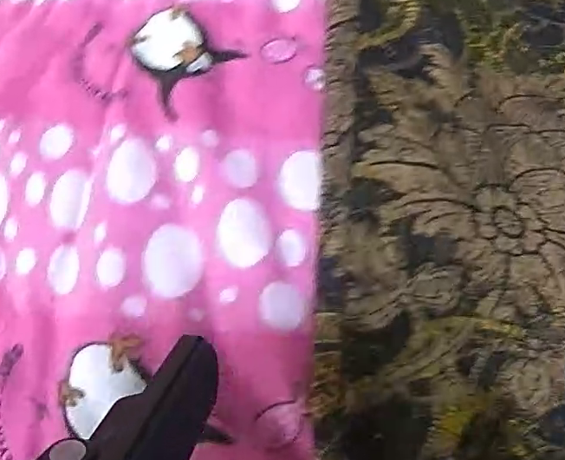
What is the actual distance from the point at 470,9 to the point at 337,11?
0.269 ft

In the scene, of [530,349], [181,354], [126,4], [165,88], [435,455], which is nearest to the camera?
[181,354]

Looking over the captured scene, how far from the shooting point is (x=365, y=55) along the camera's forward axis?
0.641ft

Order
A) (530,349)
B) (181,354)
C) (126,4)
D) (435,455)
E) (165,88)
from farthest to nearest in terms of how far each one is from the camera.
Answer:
(126,4) > (165,88) > (530,349) > (435,455) > (181,354)

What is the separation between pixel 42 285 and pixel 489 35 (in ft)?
0.732

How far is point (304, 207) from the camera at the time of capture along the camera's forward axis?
17.1 cm

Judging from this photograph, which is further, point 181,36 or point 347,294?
point 181,36

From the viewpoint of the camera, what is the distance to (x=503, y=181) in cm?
19.3

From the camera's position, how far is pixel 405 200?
17.3 centimetres

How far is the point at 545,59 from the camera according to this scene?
0.764 feet

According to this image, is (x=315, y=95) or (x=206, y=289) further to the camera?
(x=315, y=95)

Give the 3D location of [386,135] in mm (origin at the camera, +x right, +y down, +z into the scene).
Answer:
(36, -33, 181)

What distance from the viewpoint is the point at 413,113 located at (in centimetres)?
18.9

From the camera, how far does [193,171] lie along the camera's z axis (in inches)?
6.86

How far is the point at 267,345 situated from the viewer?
0.150m

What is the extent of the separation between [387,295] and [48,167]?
0.406ft

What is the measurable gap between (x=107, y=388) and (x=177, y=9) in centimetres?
15.3

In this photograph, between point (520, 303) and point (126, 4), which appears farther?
point (126, 4)

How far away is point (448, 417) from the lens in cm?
14.9

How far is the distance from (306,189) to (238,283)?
39 mm

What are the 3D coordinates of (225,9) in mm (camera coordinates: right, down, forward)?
(-27, -92, 213)

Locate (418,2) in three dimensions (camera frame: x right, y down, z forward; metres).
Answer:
(0.058, -0.102, 0.216)

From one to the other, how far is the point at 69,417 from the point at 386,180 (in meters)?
0.125
